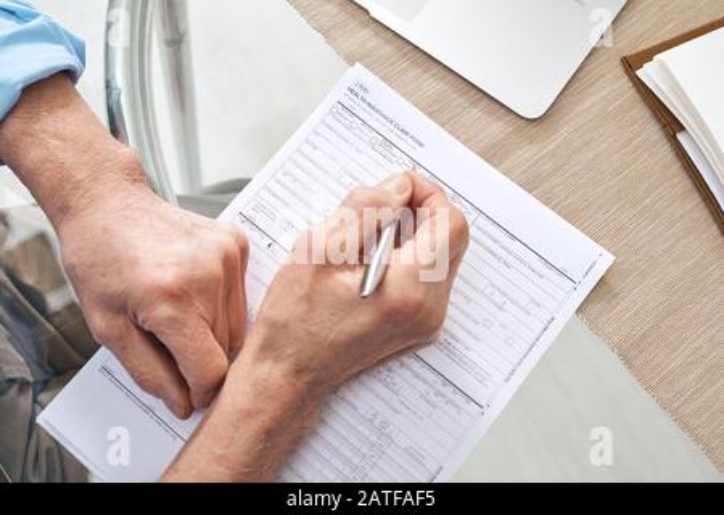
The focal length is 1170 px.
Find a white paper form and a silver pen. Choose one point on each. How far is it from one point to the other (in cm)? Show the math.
White paper form: pixel (407, 388), depth ≈ 67.0 cm
Silver pen: pixel (378, 261), depth ≈ 64.2 cm
Difference across the image ≈ 7.5 cm
Depth difference = 67.0 − 64.2 = 2.8 cm
Straight-line distance = √(difference across the image² + depth difference²) = √(7.5² + 2.8²) = 8.0 cm
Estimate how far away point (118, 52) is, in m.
0.736
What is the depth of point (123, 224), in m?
0.668
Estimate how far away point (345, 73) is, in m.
0.720
